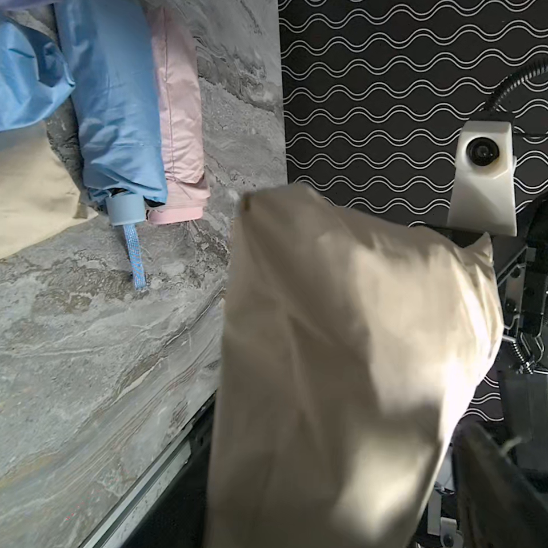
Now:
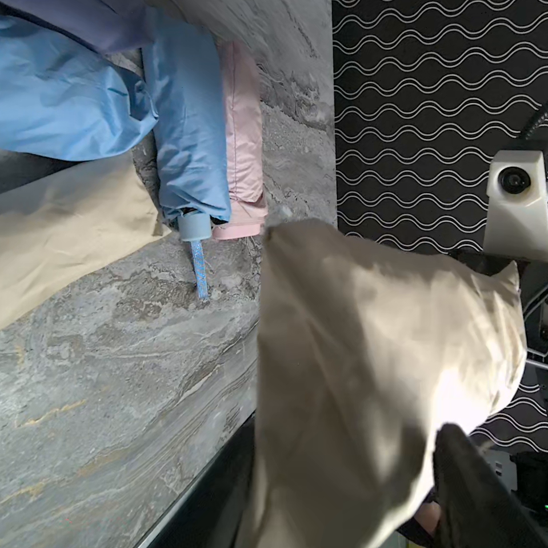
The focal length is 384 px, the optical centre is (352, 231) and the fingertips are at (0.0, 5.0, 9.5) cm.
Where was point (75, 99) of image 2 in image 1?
out of view
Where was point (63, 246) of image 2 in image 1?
out of view
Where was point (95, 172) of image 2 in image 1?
out of view
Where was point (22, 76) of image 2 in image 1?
out of view
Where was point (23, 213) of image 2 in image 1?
out of view
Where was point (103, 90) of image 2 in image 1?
[2, 50]
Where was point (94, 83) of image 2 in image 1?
out of view
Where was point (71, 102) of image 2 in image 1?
out of view
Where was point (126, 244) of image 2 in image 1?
[41, 227]
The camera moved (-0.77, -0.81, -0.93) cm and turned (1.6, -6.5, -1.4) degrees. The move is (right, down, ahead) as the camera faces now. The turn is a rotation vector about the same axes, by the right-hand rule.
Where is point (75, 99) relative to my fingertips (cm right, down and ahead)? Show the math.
Same point in image 1: out of view, so can't triangulate
Estimated depth: about 23.4 cm
Right of the camera: about -16.9 cm
Down from the camera: about -7.5 cm
From the fingertips = (right, down, depth) - fingertips = (-16.9, -7.5, 23.4) - (0.0, 5.0, 9.5) = (-16.9, -12.5, 13.9) cm
Between the fingers? no
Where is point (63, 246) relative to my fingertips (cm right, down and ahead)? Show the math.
Same point in image 1: out of view, so can't triangulate
Estimated depth: about 23.5 cm
Right of the camera = (x - centre x) * depth / focal length = (63 - 352) * 23.5 / 384 = -17.7 cm
Down from the camera = (y - centre y) * depth / focal length = (246 - 231) * 23.5 / 384 = 0.9 cm
From the fingertips = (right, down, depth) - fingertips = (-17.7, 0.9, 23.5) - (0.0, 5.0, 9.5) = (-17.7, -4.1, 14.0) cm
Between the fingers? no
